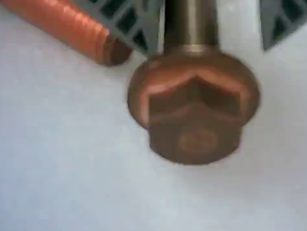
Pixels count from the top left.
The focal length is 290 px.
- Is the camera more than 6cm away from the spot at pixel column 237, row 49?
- Yes.
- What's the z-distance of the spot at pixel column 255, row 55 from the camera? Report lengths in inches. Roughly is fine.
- 5in.
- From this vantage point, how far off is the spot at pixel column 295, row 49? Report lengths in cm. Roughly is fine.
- 14cm.
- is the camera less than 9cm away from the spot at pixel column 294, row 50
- No.
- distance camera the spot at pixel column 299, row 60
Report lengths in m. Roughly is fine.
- 0.14m.
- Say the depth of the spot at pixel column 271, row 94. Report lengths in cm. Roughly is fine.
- 15cm.
